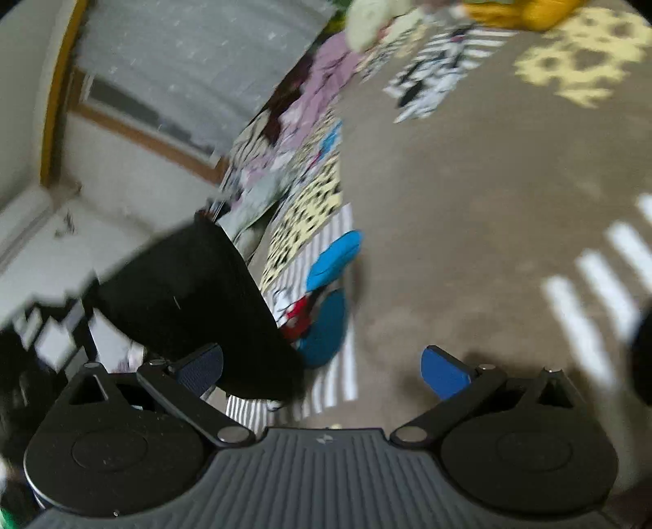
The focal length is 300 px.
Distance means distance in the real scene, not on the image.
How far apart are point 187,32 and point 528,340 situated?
200.7 centimetres

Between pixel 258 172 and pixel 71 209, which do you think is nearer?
pixel 258 172

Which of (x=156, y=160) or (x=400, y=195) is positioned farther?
(x=156, y=160)

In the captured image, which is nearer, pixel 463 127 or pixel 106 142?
pixel 463 127

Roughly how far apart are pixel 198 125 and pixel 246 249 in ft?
4.017

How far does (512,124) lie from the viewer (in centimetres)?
18.5

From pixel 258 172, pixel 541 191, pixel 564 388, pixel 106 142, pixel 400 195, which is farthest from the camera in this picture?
pixel 106 142

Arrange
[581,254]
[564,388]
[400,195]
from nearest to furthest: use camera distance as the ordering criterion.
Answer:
[564,388]
[581,254]
[400,195]

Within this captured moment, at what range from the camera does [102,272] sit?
1.811 m

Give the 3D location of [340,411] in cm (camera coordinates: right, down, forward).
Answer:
(1.4, 11.0, 22.9)

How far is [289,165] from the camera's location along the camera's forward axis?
1.281 m

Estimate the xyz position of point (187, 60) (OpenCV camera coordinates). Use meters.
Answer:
(-0.798, -1.268, 1.327)

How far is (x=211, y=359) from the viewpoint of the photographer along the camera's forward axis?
4.41 inches

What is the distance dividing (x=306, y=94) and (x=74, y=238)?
201.4cm

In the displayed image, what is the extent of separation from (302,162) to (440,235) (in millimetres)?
875

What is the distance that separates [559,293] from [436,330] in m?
0.084

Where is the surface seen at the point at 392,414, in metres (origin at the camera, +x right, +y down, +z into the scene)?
(0.046, 0.091, 0.181)

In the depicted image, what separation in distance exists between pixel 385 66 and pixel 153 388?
864mm

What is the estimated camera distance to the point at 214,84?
4.750ft

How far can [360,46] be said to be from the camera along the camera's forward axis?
90.2cm

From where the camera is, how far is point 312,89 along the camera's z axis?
1208mm

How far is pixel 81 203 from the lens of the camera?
1.955m

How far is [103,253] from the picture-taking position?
1.897 metres
